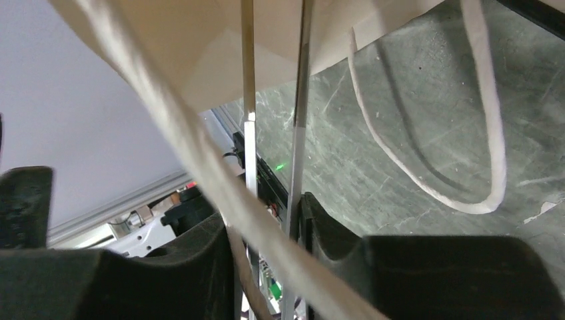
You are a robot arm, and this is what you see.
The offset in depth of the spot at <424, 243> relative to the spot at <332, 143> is -212 millimeters.
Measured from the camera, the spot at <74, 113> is 511 millimeters away.
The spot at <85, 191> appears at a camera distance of 638 millimeters.
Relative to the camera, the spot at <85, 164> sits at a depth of 592 millimeters.
